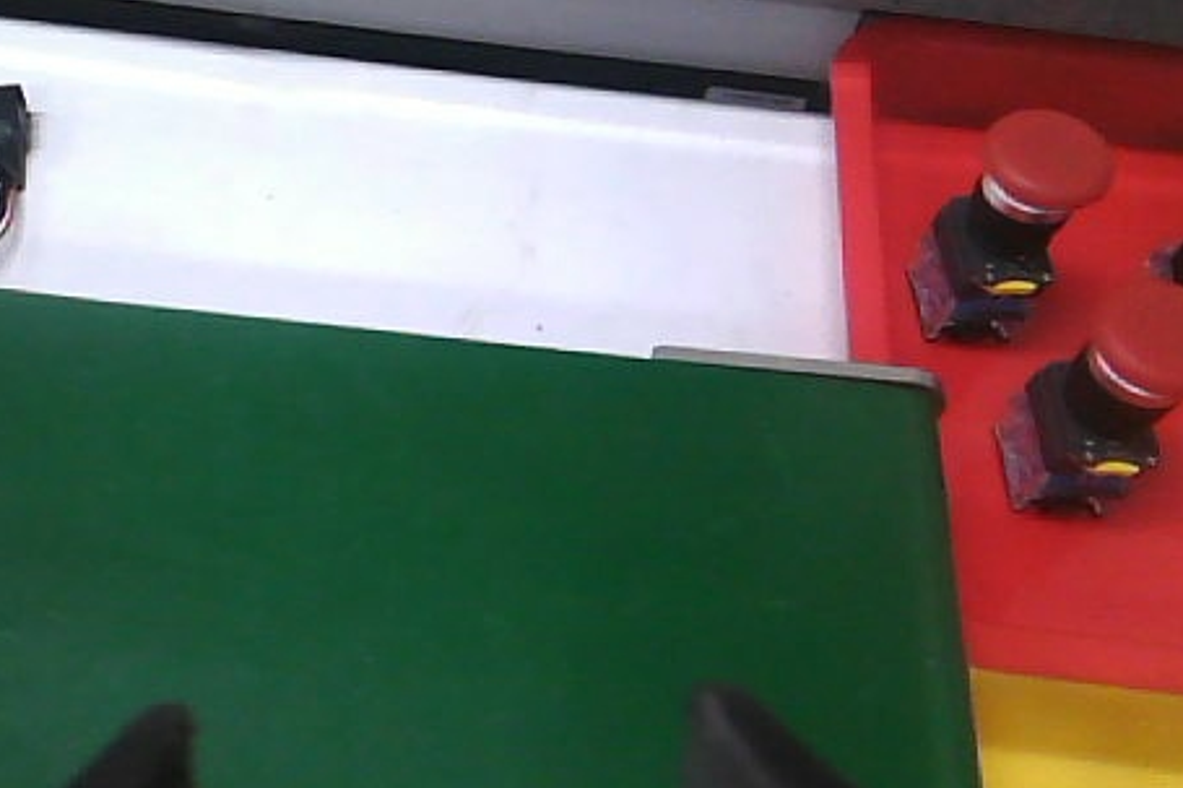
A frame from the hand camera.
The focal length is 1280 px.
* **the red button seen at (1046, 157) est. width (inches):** 1.4
